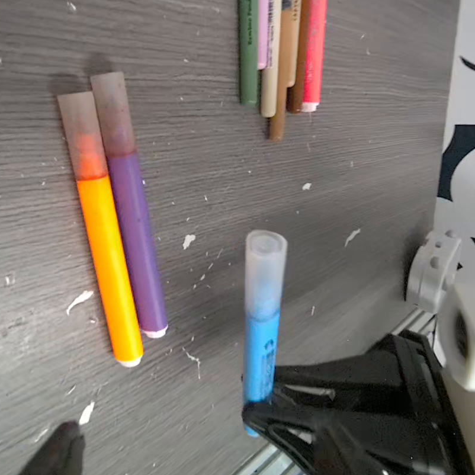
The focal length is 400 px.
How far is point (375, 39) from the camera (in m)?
0.386
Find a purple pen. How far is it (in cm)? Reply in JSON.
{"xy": [135, 243], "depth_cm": 20.6}
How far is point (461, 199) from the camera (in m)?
0.641
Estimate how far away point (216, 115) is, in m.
0.248
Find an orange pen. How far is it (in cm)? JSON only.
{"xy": [108, 270], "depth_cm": 19.7}
